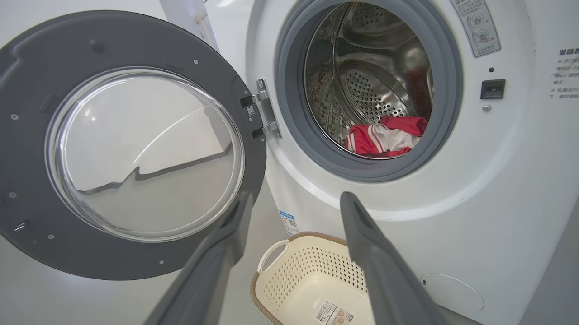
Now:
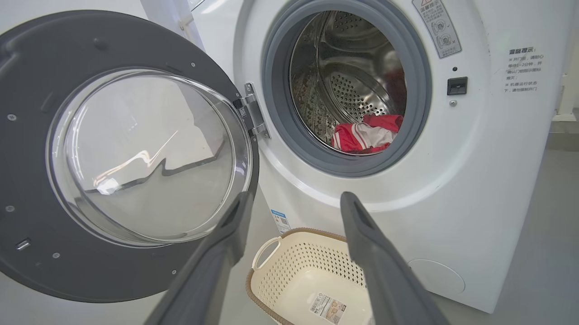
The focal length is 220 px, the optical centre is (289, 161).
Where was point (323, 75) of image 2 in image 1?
[339, 72]
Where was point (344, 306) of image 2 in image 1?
[351, 316]
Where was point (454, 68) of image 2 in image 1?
[490, 69]
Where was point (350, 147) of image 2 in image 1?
[365, 149]
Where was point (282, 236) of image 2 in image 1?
[290, 239]
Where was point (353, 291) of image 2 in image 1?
[360, 300]
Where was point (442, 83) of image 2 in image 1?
[475, 85]
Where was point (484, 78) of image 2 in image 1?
[526, 81]
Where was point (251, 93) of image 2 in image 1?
[263, 89]
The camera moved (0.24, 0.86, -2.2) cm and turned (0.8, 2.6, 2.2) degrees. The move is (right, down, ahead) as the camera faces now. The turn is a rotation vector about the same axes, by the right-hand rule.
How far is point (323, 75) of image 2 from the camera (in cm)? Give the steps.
Same point in image 1: (339, 72)
Lens distortion: small
Corrected for the turn = (339, 72) rotated by (-0.8, -2.6, -2.2) degrees = (325, 75)
Parallax in x = 325 − 323 = 2 px, too small to triangulate
Estimated depth ≈ 63.5 cm
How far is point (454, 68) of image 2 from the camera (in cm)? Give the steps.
Same point in image 1: (490, 69)
Lens distortion: too large to triangulate
Estimated depth ≈ 25.6 cm
